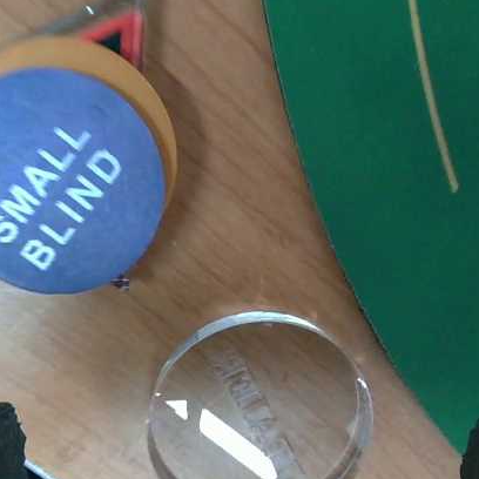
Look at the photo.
In this wrist photo, which way must the red-edged triangle near (115, 28) be shifted sideways to sit at the horizontal centre?
Right
With respect to the image's vertical axis, is the orange chip near (154, 107) displaced down or up from the red-edged triangle near (115, 28)?
Down
To avoid a collision with the orange chip near (154, 107), should the gripper sidestep left or right?
Right
